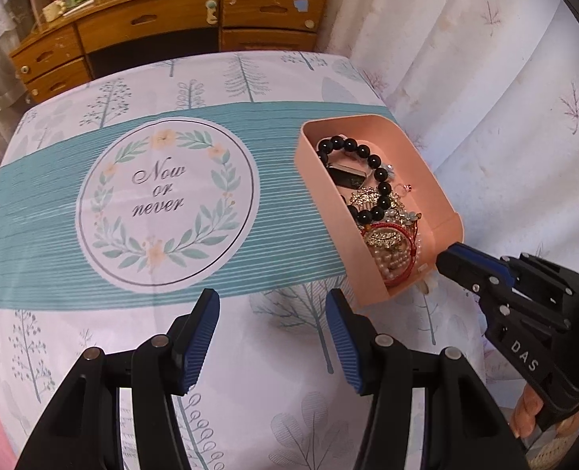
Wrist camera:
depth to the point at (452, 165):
34.5 cm
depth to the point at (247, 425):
15.8 cm
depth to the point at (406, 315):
21.8 cm
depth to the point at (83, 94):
24.6 cm
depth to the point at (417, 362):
6.9 cm
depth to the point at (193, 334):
8.1 cm
